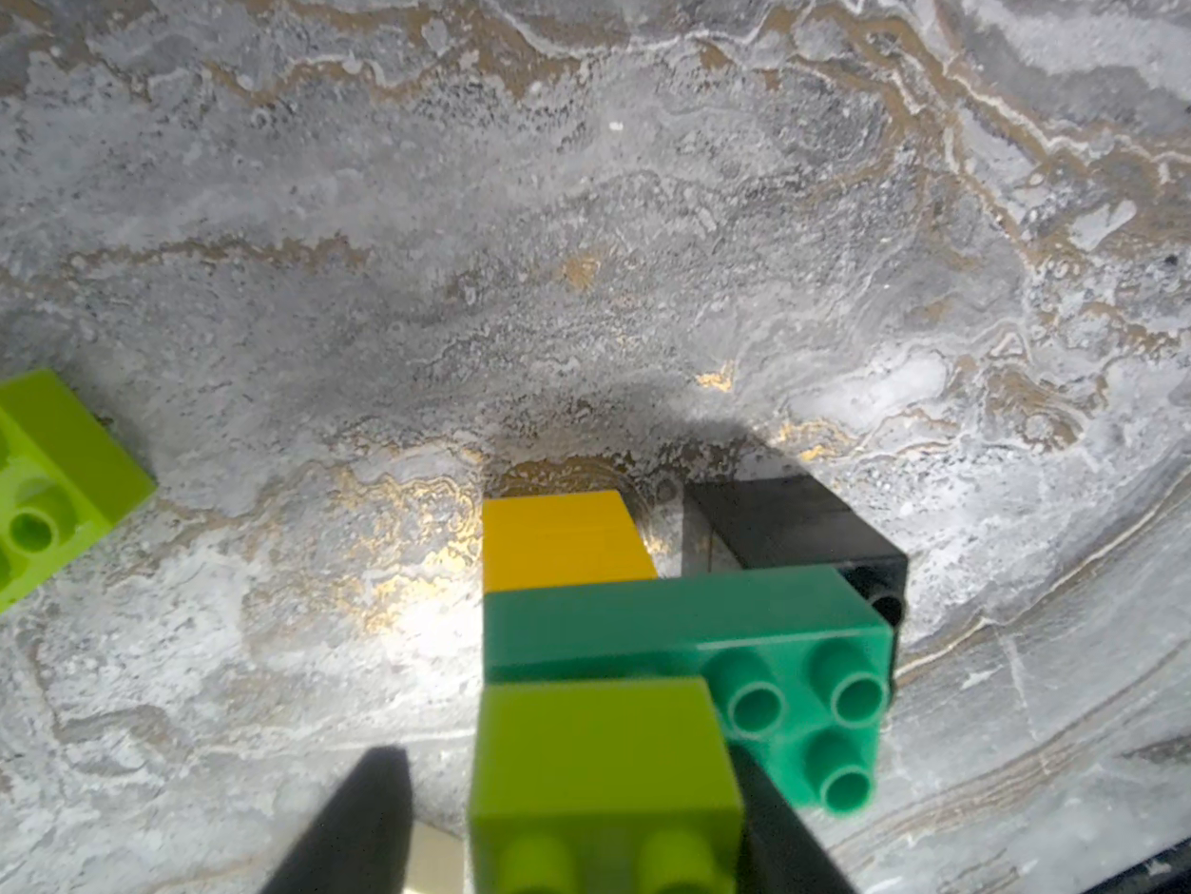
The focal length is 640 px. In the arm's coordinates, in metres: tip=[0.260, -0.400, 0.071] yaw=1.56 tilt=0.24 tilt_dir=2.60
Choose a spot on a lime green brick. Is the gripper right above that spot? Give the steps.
Lime green brick: at (5, 492)
Where the gripper would land: (562, 796)
Error right in the image ≈ -0.096 m
Error up in the image ≈ 0.033 m
Image right, in the arm's axes = (cos(yaw), sin(yaw)) = (cos(1.56), sin(1.56)) = (0.011, 1.000)
Image up, in the arm's axes = (-sin(yaw), cos(yaw)) = (-1.000, 0.011)
Move = error right × image right + error up × image up = -0.096 × (0.011, 1.000) + 0.033 × (-1.000, 0.011) = (-0.034, -0.096) m
Target = tip + move = (0.260, -0.400) + (-0.034, -0.096) = (0.226, -0.496) m
Length of the move = √((-0.034)² + (-0.096)²) = 0.102 m
Lined up (within 0.02 m)? 0.102 ≥ 0.02, so no
